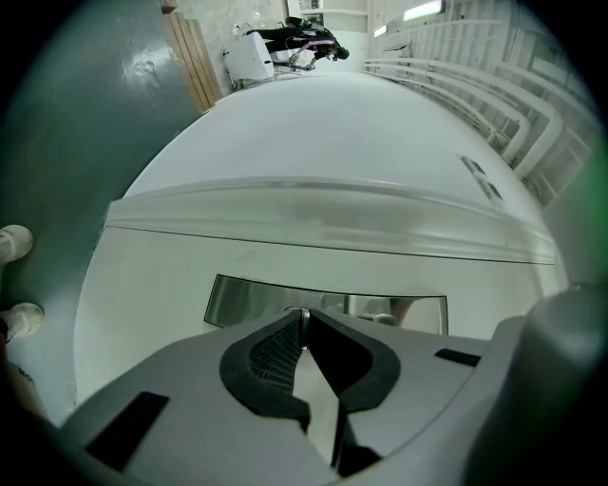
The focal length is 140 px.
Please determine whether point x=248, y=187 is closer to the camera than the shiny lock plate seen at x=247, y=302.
no
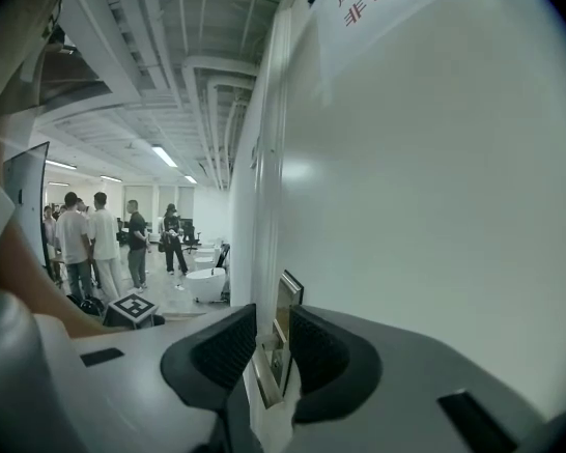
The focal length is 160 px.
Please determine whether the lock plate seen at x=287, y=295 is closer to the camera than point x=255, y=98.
yes
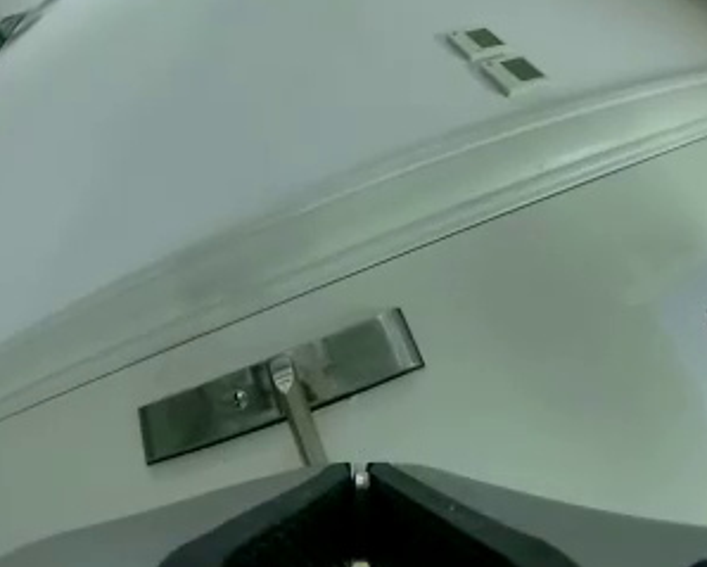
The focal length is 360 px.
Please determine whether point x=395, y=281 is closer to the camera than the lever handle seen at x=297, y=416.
no
